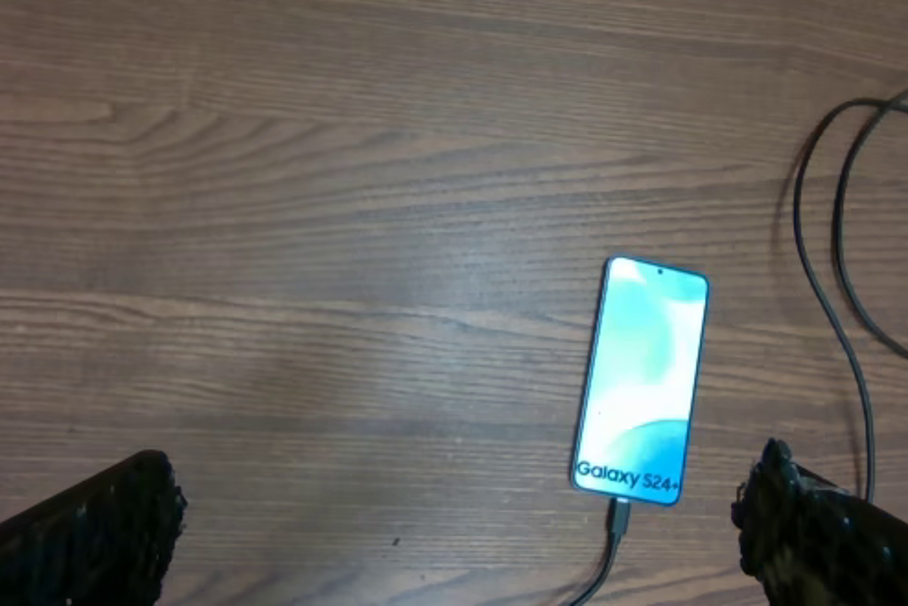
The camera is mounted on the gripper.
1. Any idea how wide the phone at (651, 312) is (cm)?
Width-wise, the phone at (651, 312) comes in at 7.4 cm.
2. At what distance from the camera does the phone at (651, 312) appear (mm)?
The phone at (651, 312) appears at a camera distance of 409 mm.
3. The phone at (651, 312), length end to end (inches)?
Tip to tip, the phone at (651, 312) measures about 6.2 in.
